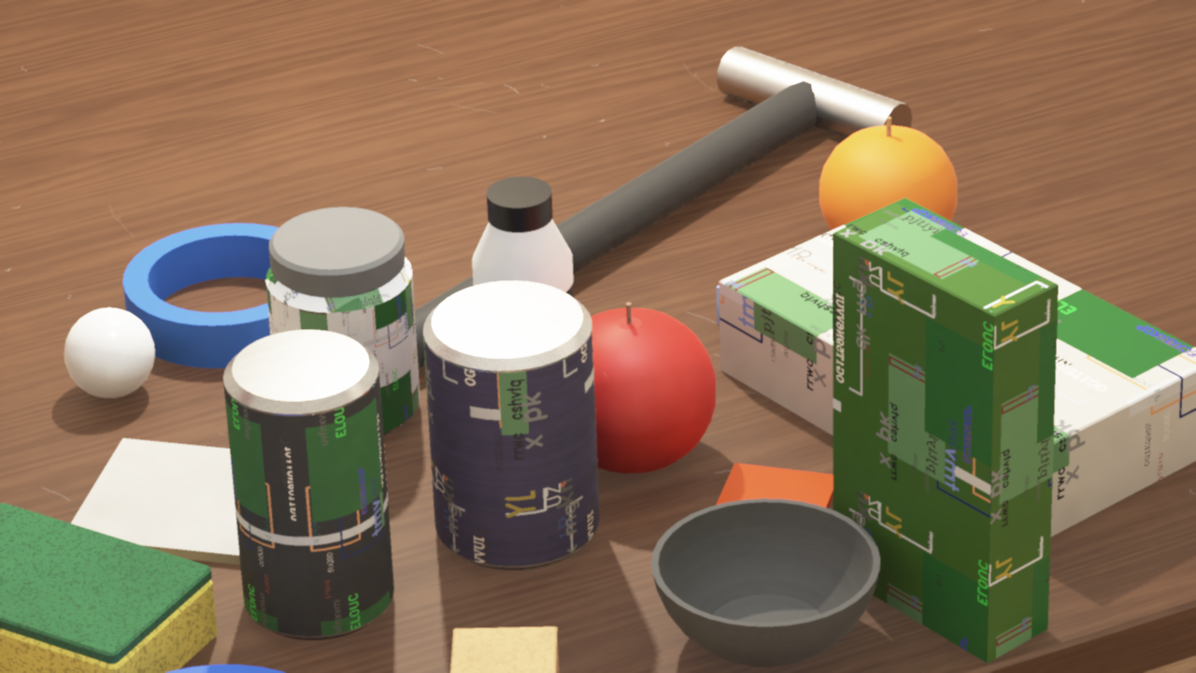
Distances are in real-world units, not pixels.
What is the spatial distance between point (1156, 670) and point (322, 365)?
130.1 centimetres

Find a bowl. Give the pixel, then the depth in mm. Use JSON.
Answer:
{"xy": [765, 579], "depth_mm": 1766}

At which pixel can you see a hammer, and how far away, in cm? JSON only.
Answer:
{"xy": [717, 153], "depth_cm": 207.4}

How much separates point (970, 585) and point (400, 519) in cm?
27.6

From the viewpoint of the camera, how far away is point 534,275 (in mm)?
1851

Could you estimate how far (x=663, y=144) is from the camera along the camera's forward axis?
2.132m

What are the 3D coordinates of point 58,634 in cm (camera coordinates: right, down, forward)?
(-22.7, 12.5, 169.8)

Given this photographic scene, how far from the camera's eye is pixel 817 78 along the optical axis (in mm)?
2134

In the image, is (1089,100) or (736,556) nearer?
(736,556)

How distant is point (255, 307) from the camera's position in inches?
78.71

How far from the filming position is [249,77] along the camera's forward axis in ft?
7.264

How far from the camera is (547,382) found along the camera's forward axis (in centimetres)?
174.3

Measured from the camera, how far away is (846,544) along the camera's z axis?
5.740ft

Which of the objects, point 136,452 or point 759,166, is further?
point 759,166

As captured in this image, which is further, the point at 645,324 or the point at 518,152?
the point at 518,152

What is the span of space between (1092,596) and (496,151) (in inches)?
19.81

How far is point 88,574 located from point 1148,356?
488 millimetres

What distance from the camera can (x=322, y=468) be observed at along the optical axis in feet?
5.587

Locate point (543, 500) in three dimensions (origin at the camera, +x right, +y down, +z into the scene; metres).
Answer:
(-0.024, 0.072, 1.772)
